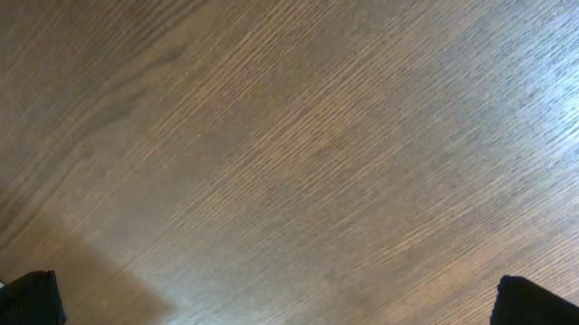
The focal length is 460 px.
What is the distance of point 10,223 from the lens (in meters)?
0.325

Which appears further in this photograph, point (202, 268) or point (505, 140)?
point (202, 268)

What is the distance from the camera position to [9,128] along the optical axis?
0.289 meters

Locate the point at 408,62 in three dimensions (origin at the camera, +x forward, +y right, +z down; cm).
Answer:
(24.9, 6.5, -5.5)

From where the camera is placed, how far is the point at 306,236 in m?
0.308

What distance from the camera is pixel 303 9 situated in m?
0.240

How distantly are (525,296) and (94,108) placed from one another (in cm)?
25.8

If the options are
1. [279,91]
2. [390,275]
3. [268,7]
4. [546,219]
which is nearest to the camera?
[268,7]

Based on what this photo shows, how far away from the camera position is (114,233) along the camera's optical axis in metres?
0.320

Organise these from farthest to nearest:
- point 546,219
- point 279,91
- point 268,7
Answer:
point 546,219, point 279,91, point 268,7

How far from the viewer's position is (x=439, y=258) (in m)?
0.307

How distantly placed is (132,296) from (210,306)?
0.060 meters

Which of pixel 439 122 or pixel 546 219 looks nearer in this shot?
pixel 439 122

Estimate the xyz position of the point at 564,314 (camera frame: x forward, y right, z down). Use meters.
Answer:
(0.077, 0.045, 0.025)

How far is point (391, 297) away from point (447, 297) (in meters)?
0.038

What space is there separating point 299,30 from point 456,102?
3.84 inches

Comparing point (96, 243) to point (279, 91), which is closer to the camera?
point (279, 91)

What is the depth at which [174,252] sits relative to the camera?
324mm

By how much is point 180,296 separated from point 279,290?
0.247 feet

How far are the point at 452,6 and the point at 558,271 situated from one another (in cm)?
18.9

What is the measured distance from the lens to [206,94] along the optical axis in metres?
0.267

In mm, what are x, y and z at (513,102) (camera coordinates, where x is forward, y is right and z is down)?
(255, 125, -34)

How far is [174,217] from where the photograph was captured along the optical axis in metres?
0.310
